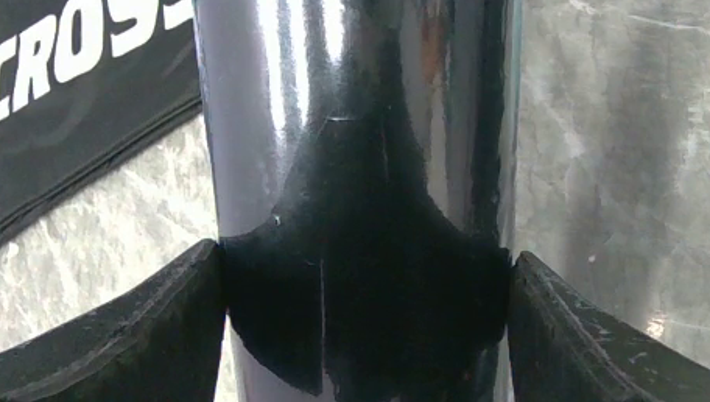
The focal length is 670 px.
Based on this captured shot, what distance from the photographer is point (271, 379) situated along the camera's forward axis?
5.33 inches

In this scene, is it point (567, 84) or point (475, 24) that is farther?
point (567, 84)

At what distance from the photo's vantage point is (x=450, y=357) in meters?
0.132

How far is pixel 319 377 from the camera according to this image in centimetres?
13.0

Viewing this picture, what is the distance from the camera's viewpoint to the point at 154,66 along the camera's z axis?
1.198ft

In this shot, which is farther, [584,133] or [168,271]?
[584,133]

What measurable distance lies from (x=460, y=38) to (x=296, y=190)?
40 millimetres

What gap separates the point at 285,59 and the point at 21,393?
2.65 inches

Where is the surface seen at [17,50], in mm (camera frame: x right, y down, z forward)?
(-211, -95, 435)

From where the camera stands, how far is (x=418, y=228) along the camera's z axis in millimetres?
122

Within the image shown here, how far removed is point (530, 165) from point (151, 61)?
21.8cm

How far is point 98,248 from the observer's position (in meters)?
0.387

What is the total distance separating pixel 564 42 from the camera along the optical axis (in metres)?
0.247

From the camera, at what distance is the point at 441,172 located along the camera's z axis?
4.79 inches

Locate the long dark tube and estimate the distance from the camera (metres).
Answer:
(351, 41), 0.114 metres

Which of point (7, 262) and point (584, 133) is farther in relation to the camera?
point (7, 262)

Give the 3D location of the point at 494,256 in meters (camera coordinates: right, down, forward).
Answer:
(0.028, 0.011, 0.134)

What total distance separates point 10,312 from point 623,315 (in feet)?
1.202
